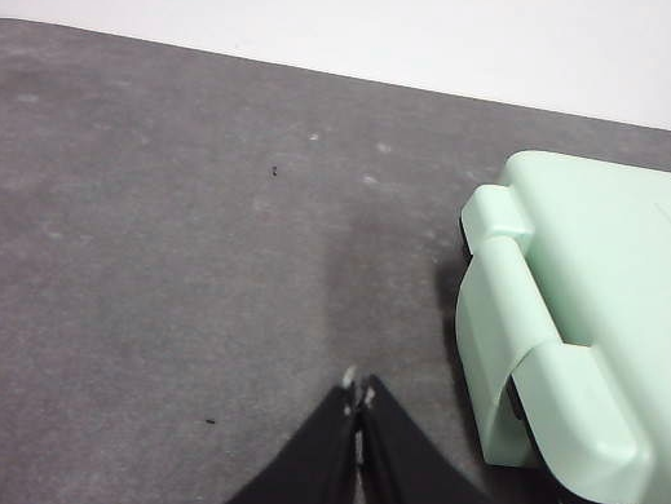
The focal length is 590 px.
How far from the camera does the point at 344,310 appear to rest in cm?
32.5

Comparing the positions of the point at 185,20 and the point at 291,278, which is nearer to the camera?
the point at 291,278

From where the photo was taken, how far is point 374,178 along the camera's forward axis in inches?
18.56

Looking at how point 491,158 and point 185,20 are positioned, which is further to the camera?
point 185,20

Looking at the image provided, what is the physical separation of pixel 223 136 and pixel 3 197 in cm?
17.7

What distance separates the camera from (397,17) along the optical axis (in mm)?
651

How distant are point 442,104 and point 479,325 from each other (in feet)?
1.502

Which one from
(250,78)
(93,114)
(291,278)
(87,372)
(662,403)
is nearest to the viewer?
(662,403)

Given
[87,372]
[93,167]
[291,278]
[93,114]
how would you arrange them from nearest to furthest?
[87,372] < [291,278] < [93,167] < [93,114]

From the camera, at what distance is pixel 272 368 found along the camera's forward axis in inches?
11.07

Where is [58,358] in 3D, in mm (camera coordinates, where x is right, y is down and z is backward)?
(-122, 47, -266)

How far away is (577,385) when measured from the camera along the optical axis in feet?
0.618

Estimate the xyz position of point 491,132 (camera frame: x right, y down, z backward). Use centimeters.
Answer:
(16.4, -12.6, -61.1)

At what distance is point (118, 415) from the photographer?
246mm

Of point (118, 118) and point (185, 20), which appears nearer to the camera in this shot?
point (118, 118)

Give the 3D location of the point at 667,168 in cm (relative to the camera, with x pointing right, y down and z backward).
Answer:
(34.9, -8.8, -60.7)

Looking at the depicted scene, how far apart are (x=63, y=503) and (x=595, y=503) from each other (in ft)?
0.587

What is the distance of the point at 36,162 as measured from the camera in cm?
40.5

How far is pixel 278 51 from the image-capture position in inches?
26.47

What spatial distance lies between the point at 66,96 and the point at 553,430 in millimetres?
473

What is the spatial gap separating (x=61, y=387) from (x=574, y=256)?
8.83 inches

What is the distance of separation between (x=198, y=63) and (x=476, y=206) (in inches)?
17.22

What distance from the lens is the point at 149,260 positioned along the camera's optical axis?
0.336 meters
